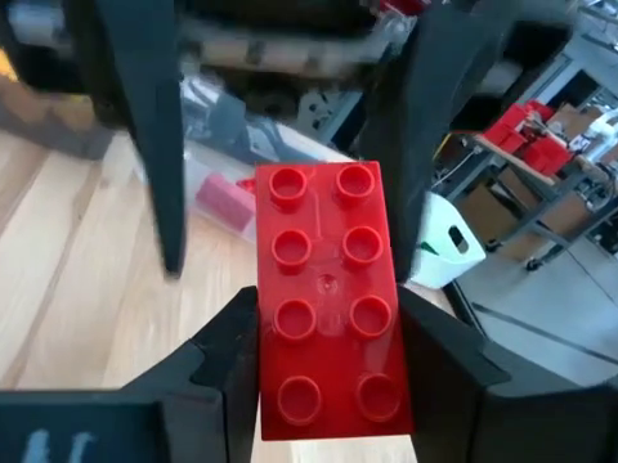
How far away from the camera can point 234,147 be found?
533 mm

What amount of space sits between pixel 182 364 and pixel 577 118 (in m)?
3.759

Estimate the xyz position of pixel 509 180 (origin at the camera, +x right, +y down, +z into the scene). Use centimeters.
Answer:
(162.5, -41.5, 352.7)

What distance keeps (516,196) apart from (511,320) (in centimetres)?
115.8

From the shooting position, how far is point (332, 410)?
0.273 feet

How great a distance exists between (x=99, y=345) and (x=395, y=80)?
245mm

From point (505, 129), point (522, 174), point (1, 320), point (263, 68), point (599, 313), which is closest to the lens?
point (263, 68)

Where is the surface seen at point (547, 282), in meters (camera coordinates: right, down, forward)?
(2.056, 0.440, 3.746)

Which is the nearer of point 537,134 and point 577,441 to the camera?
point 577,441

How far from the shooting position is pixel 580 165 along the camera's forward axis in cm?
298.8

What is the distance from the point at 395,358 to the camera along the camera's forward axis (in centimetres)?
9.0

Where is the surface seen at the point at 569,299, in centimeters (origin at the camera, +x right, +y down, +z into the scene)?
(224.3, 58.5, 375.1)

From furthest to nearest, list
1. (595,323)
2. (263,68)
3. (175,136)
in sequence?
(595,323) > (263,68) > (175,136)

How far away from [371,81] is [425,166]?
44 millimetres

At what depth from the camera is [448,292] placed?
0.598 metres

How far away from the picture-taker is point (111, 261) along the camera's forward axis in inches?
12.36

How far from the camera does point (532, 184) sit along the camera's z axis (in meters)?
3.311

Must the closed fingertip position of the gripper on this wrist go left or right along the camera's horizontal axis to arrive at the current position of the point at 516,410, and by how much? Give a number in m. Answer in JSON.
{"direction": "right", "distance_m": 0.023}

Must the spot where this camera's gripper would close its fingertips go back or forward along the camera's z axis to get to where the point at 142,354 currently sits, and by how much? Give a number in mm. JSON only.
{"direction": "forward", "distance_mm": 166}

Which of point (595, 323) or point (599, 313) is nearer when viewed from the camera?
point (595, 323)

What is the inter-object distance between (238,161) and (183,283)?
0.240m

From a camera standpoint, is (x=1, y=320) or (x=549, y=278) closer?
(x=1, y=320)

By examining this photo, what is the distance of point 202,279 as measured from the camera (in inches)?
14.00

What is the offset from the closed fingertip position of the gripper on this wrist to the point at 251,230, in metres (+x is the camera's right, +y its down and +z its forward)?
(-0.062, -0.020, 0.315)

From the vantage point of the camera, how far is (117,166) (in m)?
0.398

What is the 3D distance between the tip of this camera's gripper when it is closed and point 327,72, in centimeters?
7.2

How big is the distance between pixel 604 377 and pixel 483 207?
145.9 centimetres
